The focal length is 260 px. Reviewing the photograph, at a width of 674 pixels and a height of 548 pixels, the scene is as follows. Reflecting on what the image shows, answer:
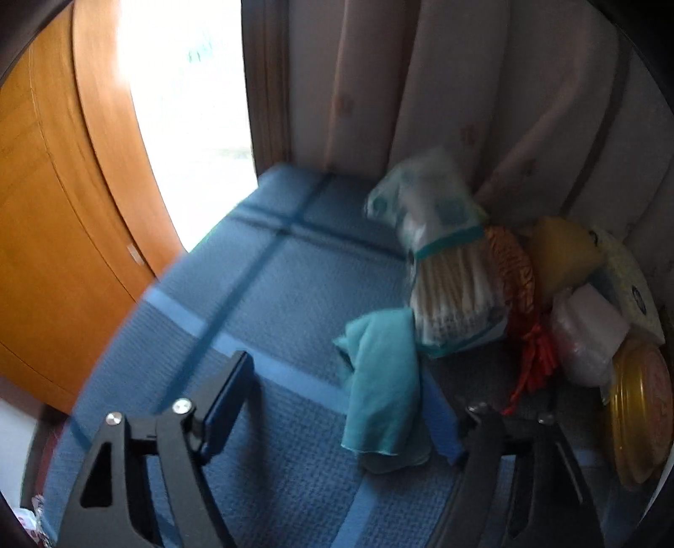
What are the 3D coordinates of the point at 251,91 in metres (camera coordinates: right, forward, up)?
(-0.090, 0.225, 0.226)

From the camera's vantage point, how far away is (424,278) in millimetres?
106

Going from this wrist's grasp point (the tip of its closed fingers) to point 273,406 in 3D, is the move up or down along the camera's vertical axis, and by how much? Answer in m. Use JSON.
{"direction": "down", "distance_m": 0.019}

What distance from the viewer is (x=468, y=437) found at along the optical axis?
0.062 metres

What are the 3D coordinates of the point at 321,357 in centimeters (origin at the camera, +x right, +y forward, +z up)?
(-0.4, 12.4, -3.4)

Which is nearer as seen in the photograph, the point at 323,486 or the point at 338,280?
the point at 323,486

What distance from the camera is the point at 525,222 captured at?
0.637 feet

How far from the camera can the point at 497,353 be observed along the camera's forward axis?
123mm

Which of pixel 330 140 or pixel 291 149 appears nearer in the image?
pixel 330 140

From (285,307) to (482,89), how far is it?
0.684 ft

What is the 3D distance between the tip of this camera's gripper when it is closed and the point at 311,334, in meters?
0.014

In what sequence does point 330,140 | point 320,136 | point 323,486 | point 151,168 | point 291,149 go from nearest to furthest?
1. point 323,486
2. point 330,140
3. point 320,136
4. point 291,149
5. point 151,168

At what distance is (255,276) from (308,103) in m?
0.197

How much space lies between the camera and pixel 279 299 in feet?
0.473

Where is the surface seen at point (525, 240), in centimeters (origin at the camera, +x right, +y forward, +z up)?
(18.4, 19.0, 4.5)

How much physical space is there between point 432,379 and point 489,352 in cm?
6.4

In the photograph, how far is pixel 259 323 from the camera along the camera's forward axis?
5.27 inches

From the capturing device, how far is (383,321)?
0.100 m

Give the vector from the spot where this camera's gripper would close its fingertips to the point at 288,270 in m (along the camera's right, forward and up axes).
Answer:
(-0.025, 0.027, 0.045)

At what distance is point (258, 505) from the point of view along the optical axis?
0.078 metres

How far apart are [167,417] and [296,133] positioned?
29.0cm

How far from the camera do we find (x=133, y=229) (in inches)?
30.66

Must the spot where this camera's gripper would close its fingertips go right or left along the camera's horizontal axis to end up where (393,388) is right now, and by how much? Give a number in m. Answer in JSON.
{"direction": "right", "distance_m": 0.024}

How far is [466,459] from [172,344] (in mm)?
144

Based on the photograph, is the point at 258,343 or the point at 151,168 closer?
the point at 258,343

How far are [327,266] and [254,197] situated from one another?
0.333 feet

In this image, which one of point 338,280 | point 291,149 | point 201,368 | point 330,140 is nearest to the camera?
point 201,368
